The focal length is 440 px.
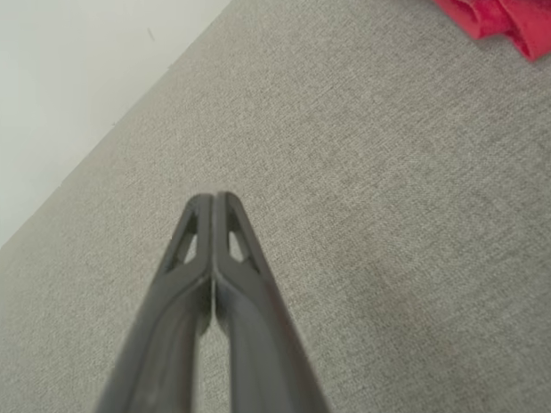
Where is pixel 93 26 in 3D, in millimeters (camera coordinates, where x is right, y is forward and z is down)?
(-239, 542, -237)

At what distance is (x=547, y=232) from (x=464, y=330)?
1.51 inches

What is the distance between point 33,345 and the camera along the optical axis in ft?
0.966

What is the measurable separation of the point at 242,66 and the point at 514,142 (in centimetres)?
18.9

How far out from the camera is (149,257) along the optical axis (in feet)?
0.812

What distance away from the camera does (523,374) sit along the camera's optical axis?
127mm

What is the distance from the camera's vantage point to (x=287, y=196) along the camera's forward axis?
0.205 metres

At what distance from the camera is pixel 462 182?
159mm

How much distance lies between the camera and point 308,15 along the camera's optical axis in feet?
0.883

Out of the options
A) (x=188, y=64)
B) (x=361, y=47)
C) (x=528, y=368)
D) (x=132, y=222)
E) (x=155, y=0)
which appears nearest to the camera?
(x=528, y=368)

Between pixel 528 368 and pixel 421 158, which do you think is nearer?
pixel 528 368

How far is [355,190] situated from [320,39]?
4.24 inches

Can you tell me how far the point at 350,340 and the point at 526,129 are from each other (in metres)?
0.094

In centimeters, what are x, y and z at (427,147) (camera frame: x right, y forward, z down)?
(5.8, 17.2, -2.3)

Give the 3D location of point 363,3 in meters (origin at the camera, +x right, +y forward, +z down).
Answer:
(0.047, 0.237, -0.110)

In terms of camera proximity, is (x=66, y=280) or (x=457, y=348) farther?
(x=66, y=280)

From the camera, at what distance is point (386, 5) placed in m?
0.223

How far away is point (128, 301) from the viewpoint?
242mm

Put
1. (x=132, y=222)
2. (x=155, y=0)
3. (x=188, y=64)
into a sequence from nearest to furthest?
(x=132, y=222) → (x=188, y=64) → (x=155, y=0)

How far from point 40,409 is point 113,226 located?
4.86 inches

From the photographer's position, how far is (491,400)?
0.424ft

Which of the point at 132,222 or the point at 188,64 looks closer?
the point at 132,222

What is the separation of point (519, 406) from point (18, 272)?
0.418m
